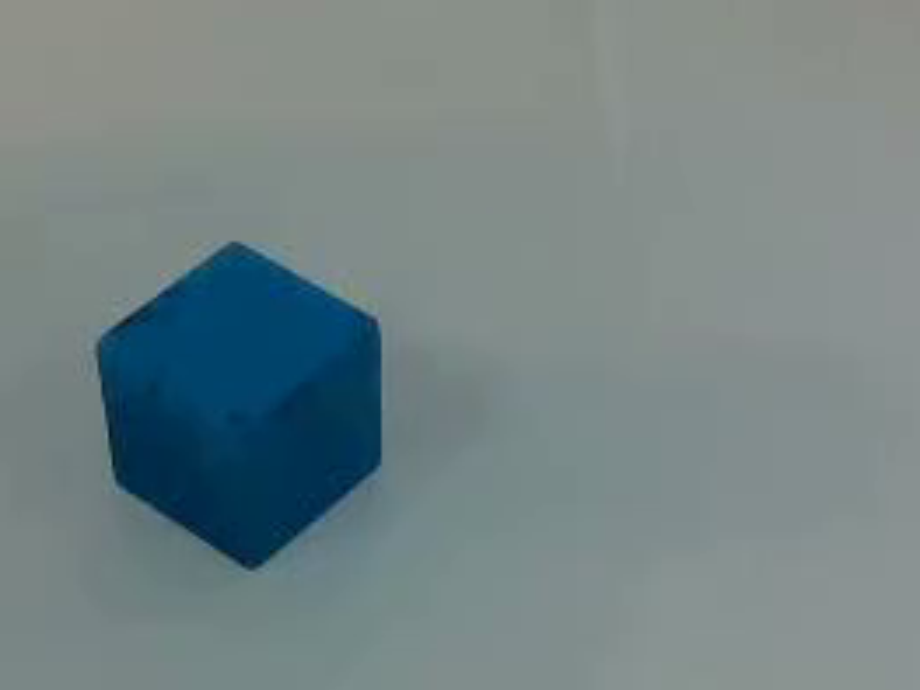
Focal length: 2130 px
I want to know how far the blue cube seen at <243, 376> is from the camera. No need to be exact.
That's 50 centimeters.
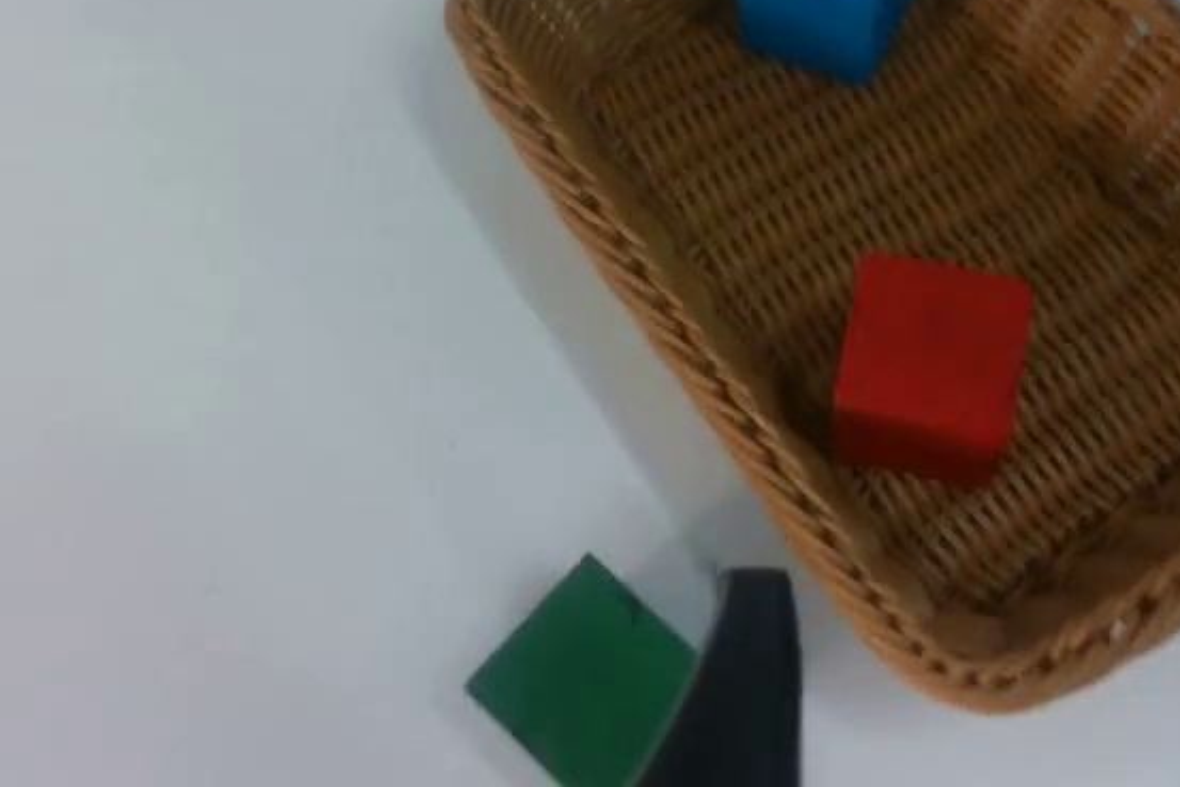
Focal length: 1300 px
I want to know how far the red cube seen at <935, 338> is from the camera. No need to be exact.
That's 37 centimeters.
